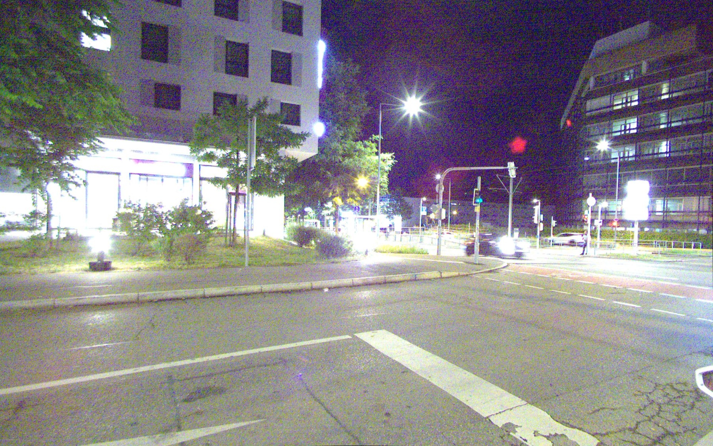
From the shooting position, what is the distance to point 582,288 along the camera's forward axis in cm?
887

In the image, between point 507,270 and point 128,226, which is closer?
point 128,226

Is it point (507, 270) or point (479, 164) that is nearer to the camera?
point (507, 270)

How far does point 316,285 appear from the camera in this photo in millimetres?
8016

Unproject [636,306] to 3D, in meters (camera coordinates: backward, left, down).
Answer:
(-6.90, -5.23, 1.47)

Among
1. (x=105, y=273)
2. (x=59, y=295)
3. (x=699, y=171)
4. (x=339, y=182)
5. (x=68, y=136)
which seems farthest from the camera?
(x=699, y=171)

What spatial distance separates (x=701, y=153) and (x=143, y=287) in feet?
205

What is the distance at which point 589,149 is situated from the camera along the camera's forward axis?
59.7 metres

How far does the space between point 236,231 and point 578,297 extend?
13.6m

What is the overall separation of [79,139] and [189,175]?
928 cm

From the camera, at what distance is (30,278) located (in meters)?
6.67

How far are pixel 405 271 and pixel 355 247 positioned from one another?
12.7 ft

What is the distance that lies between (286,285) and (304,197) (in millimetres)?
34154

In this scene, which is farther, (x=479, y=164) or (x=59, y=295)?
(x=479, y=164)

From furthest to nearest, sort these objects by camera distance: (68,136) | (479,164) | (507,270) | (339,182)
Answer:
(339,182), (479,164), (507,270), (68,136)

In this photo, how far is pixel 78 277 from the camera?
22.9ft

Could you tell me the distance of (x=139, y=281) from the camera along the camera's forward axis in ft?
22.7

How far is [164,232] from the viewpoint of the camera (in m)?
11.0

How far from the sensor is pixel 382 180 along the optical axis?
33.0 metres

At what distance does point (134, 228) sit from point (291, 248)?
5259 mm

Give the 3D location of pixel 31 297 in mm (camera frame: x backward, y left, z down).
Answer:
(-5513, 4947, 1047)

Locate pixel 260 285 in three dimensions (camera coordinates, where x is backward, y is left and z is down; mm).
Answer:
(-7411, 1999, 1167)

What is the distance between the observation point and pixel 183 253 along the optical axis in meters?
9.32
